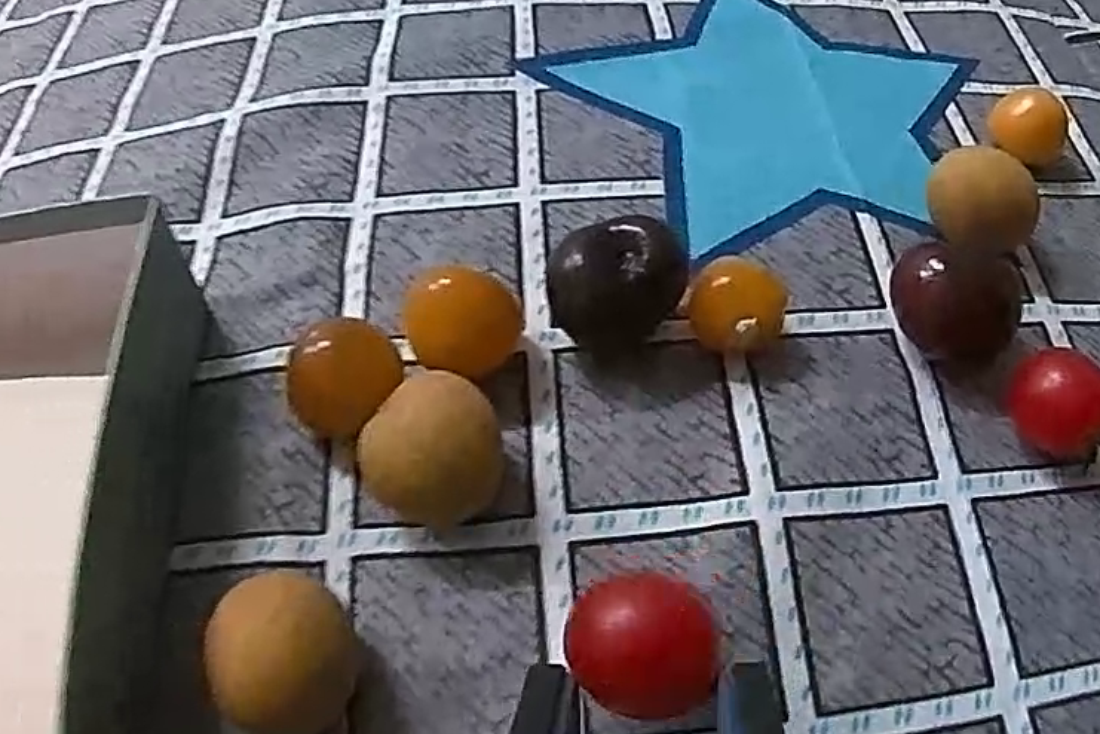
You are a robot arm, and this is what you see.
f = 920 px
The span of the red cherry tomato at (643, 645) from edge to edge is 23mm.
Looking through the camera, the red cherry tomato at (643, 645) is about 130mm away.
